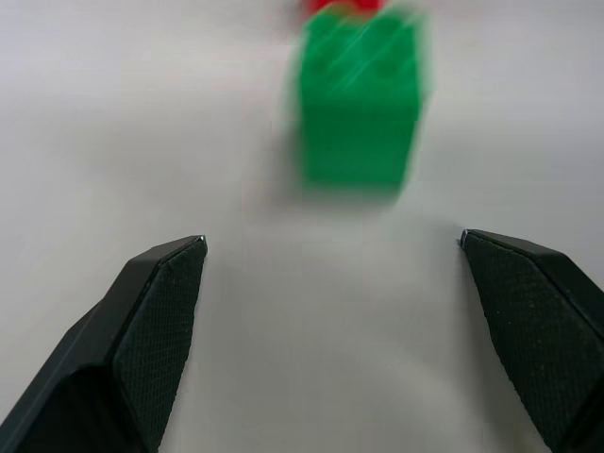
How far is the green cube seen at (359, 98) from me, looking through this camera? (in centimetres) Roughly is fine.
8 cm.
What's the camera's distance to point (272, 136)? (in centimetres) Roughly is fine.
11 cm.
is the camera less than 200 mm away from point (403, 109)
Yes.
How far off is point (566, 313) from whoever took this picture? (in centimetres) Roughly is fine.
6 cm.
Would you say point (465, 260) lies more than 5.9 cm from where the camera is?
Yes.
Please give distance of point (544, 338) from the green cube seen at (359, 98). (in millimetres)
60 mm.
